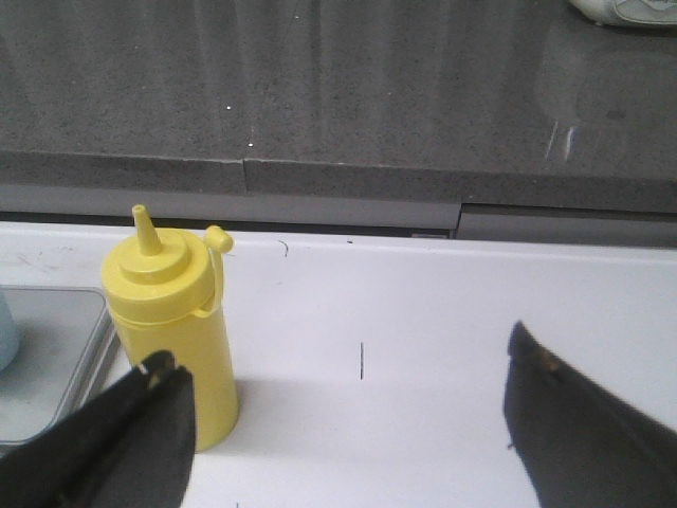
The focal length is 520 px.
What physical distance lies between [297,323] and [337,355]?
50 millimetres

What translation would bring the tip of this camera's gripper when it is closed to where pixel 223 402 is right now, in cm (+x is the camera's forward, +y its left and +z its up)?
(24.9, 8.1, -8.0)

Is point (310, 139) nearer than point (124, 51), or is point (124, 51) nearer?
point (310, 139)

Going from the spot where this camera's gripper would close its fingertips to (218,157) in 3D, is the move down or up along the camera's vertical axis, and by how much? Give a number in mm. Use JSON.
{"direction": "up", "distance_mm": 114}

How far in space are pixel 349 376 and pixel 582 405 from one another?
1.173 feet

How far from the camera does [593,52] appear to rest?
74.0cm

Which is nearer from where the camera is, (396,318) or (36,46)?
(396,318)

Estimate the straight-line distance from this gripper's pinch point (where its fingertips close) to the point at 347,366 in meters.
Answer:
0.33

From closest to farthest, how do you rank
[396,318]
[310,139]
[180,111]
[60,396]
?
1. [60,396]
2. [396,318]
3. [310,139]
4. [180,111]

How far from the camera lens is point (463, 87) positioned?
644 mm

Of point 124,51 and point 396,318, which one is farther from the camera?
point 124,51

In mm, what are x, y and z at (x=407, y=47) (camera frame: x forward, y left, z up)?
(741, -103, 275)

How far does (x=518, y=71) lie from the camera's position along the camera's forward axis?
683 mm

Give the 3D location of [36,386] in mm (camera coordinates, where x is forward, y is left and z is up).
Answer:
(376, 214, -104)

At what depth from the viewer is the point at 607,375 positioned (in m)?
0.44

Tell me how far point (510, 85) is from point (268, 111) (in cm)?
30.4

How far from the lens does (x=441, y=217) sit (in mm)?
553

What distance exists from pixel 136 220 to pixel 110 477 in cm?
20.2

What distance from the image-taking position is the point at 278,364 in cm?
43.8

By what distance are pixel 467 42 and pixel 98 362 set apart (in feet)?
2.09

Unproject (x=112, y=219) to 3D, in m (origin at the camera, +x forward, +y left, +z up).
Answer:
(0.571, 0.243, 0.024)

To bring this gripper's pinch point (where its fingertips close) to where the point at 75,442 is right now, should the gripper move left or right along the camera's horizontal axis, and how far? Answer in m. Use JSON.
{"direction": "left", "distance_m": 0.041}

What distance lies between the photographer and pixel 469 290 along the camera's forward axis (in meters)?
0.51

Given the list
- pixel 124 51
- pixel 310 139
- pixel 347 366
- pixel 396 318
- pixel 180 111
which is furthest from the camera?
pixel 124 51

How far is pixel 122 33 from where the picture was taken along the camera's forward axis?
2.462ft

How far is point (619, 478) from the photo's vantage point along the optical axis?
0.07 meters

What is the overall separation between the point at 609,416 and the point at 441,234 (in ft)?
1.63
